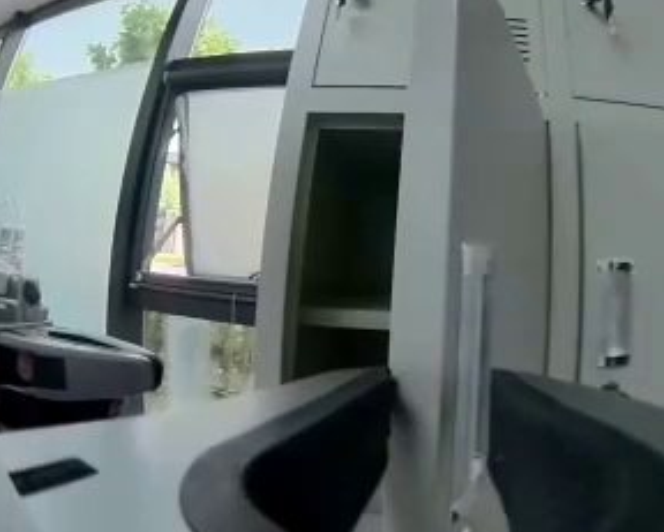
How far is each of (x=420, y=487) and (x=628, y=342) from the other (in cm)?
29.3

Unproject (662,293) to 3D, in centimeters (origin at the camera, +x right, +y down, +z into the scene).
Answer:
(32.0, 4.4, 25.0)

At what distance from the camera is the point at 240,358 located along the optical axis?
1337mm

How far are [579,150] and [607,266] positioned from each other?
122 mm

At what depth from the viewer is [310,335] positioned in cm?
39.7

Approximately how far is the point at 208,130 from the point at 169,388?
103.7cm

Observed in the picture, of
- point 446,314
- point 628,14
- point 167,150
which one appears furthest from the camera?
point 167,150

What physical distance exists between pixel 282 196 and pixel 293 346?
0.501 feet

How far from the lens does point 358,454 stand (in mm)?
100

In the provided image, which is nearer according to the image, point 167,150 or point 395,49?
point 395,49

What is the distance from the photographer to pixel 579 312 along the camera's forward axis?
0.278m

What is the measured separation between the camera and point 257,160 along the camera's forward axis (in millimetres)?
1305

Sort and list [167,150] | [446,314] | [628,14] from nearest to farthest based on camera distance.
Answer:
1. [446,314]
2. [628,14]
3. [167,150]

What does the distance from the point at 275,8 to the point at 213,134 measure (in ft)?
1.973

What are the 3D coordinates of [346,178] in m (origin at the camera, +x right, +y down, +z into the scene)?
(0.018, -0.118, 0.468)

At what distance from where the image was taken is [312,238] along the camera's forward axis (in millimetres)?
387

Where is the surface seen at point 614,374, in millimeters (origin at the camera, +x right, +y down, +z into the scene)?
(263, 120, 267)

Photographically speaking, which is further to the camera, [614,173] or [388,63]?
[388,63]

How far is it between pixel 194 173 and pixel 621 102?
1.437 meters

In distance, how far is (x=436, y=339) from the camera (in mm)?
108

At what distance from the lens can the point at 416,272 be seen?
0.111 m

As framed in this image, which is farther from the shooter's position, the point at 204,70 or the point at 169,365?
the point at 169,365

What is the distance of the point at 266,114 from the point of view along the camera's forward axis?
1.281m
